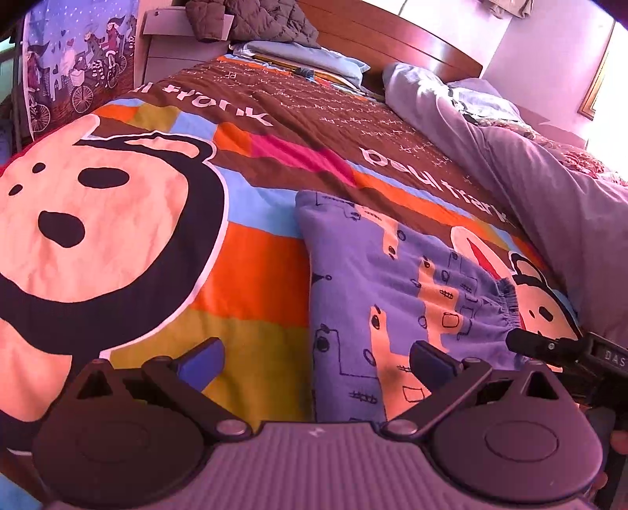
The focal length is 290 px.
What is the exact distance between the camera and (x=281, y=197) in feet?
0.94

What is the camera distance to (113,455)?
0.133 ft

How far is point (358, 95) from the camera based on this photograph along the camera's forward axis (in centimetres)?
111.0

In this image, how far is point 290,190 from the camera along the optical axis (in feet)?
1.00

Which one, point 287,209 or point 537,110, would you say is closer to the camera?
point 287,209

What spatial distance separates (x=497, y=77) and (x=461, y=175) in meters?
1.48

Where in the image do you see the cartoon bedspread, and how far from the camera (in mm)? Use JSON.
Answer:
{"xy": [243, 267], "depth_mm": 196}

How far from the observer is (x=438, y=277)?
229 mm

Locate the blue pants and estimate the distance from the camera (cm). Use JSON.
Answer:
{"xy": [397, 283], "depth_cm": 20.6}

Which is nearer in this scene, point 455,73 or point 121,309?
point 121,309

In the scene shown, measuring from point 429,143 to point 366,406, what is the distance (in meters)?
0.90

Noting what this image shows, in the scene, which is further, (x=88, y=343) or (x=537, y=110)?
(x=537, y=110)

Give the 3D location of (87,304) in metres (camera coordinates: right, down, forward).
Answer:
(-0.126, 0.017, 0.122)

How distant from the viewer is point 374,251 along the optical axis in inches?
8.24

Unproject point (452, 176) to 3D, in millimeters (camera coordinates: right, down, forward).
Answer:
(335, -237, 638)

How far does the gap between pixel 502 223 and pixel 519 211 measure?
8.4 cm

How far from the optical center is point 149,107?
1.054 feet

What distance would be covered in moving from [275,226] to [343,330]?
129 millimetres

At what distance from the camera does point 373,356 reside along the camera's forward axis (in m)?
0.15
